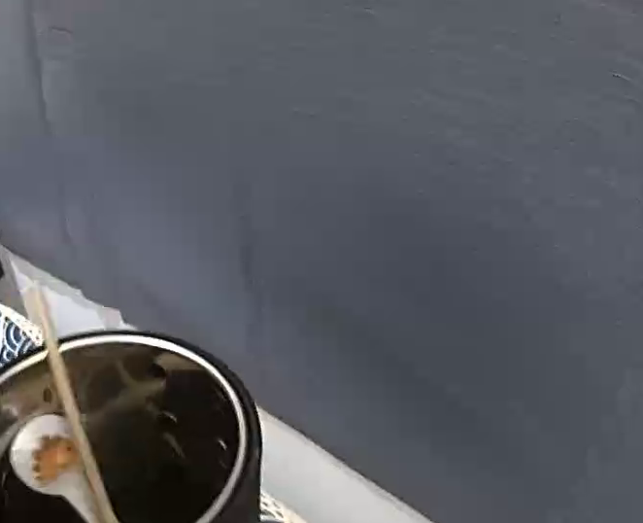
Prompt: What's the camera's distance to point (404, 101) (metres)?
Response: Approximately 0.218 metres

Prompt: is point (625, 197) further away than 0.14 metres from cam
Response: Yes

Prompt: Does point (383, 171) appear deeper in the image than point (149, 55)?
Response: No

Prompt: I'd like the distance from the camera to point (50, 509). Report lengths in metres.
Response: Approximately 0.191 metres

